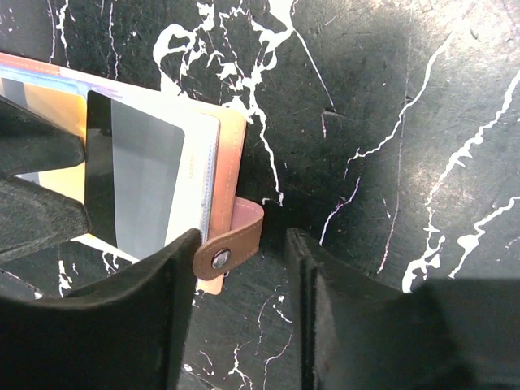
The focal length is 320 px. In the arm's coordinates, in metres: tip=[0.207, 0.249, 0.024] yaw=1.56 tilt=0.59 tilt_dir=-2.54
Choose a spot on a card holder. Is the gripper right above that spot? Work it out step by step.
Card holder: at (53, 87)
Going straight down, the gripper lands at: (243, 234)
Offset right in the picture ~ -0.104 m
Offset up in the picture ~ 0.062 m
Picture right, in the arm's axes = (cos(yaw), sin(yaw)) = (cos(1.56), sin(1.56)) = (0.011, 1.000)
Picture up, in the arm's axes = (-sin(yaw), cos(yaw)) = (-1.000, 0.011)
Move = offset right * picture right + offset up * picture up = -0.104 * (0.011, 1.000) + 0.062 * (-1.000, 0.011) = (-0.063, -0.103) m
New position = tip + move = (0.207, 0.249) + (-0.063, -0.103) = (0.144, 0.146) m
Distance to move = sqrt((-0.063)**2 + (-0.103)**2) = 0.121 m
Lined up (within 0.02 m)? 0.121 >= 0.02, so no
